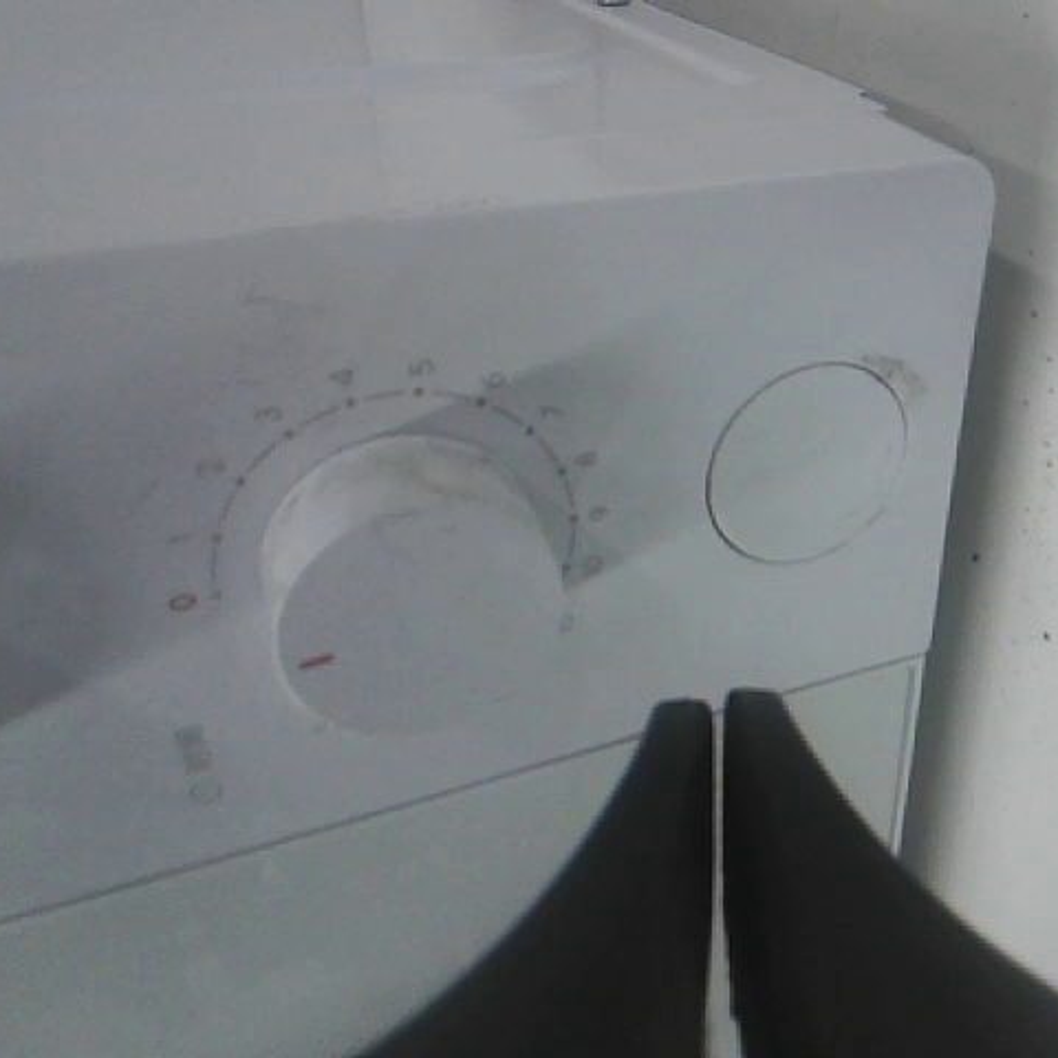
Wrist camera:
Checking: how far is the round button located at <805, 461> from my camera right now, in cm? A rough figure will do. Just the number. 16
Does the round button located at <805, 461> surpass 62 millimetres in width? No
